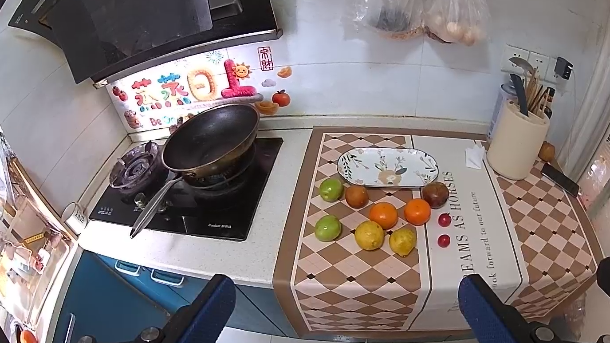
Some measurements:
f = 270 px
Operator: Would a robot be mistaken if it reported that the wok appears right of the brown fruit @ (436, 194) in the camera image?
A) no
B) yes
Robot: B) yes
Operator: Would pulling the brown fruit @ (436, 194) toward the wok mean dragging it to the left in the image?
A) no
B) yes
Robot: B) yes
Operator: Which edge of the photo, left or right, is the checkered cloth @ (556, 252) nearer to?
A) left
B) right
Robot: B) right
